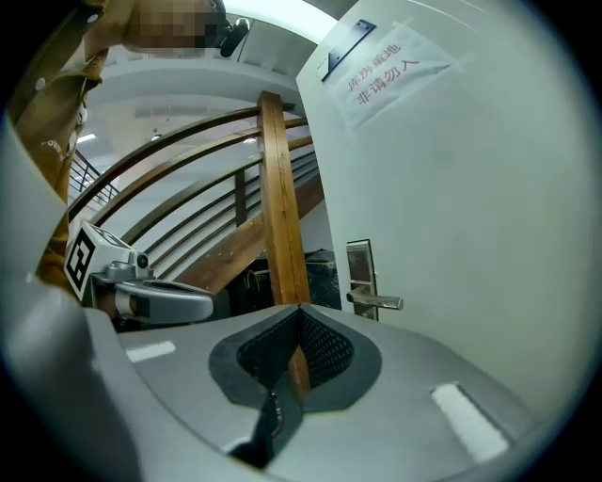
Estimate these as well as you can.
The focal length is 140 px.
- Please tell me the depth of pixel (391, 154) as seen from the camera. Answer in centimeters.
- Approx. 24.1 cm.
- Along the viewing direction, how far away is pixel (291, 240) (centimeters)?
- Approx. 70.3 cm.
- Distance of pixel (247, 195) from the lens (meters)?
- Approx. 2.090 m.
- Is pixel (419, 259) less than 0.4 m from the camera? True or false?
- True.
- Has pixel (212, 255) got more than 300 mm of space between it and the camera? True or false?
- True.
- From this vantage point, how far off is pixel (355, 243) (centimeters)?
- Approx. 34.9 cm.
